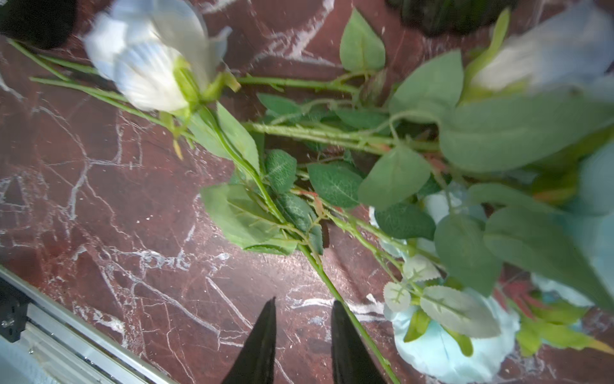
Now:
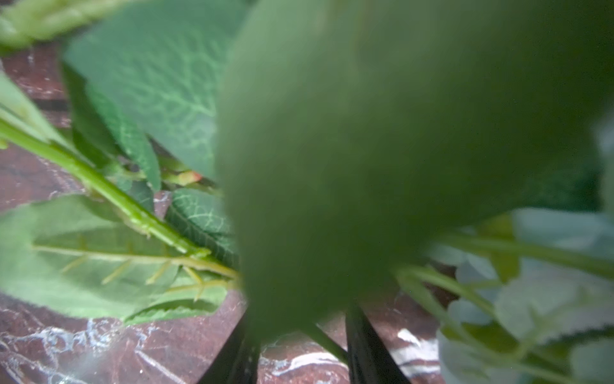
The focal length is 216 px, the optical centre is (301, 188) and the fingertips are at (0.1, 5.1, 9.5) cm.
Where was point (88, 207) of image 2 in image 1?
[245, 191]
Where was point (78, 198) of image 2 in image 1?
[243, 186]
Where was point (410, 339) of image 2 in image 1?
[372, 300]
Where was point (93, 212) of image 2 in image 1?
[247, 193]
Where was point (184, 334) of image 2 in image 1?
[243, 272]
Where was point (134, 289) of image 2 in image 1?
[260, 232]
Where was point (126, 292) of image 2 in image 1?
[257, 233]
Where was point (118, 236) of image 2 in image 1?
[254, 207]
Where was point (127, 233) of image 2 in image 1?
[257, 207]
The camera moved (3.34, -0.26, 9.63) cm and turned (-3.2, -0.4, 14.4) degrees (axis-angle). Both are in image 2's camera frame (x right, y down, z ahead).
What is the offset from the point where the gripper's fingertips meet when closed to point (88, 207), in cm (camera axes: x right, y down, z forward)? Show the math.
Same point in image 1: (245, 191)
Lens distortion: small
Without the rotation = (245, 191) rotated by (3.2, 0.4, -14.4) degrees = (248, 193)
Disparity in x = 248 − 88 = 160 px
Pixels from centre = 248 − 301 = -53 px
Depth = (focal length × move right − pixels from centre × move ahead) / disparity = (216 × 3.34 − (-53) × 9.63) / 160 = (721.44 − (-510.39)) / 160 = 1231.83 / 160 = 7.7 cm
Right of the camera = (x − centre x) × depth / focal length = (88 − 301) × 7.7 / 216 = -7.6 cm
Down from the camera = (y − centre y) × depth / focal length = (207 − 188) × 7.7 / 216 = 0.7 cm
From the fingertips = (right, down, depth) − fingertips = (-7.6, 0.7, 7.7) − (0.1, 5.1, 9.5) = (-7.7, -4.4, -1.8) cm
Would closing now pinch that exact spot? no
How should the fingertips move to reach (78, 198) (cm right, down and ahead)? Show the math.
Same point in image 1: (243, 186)
Lens distortion: small
Without the rotation = (243, 186) rotated by (3.2, 0.4, -14.4) degrees = (244, 188)
Disparity in x = 244 − 78 = 166 px
Pixels from centre = 244 − 301 = -57 px
Depth = (focal length × move right − pixels from centre × move ahead) / disparity = (216 × 3.34 − (-57) × 9.63) / 166 = (721.44 − (-548.91)) / 166 = 1270.35 / 166 = 7.7 cm
Right of the camera = (x − centre x) × depth / focal length = (78 − 301) × 7.7 / 216 = -7.9 cm
Down from the camera = (y − centre y) × depth / focal length = (198 − 188) × 7.7 / 216 = 0.4 cm
From the fingertips = (right, down, depth) − fingertips = (-7.9, 0.4, 7.7) − (0.1, 5.1, 9.5) = (-8.0, -4.7, -1.8) cm
Would closing now pinch that exact spot? no
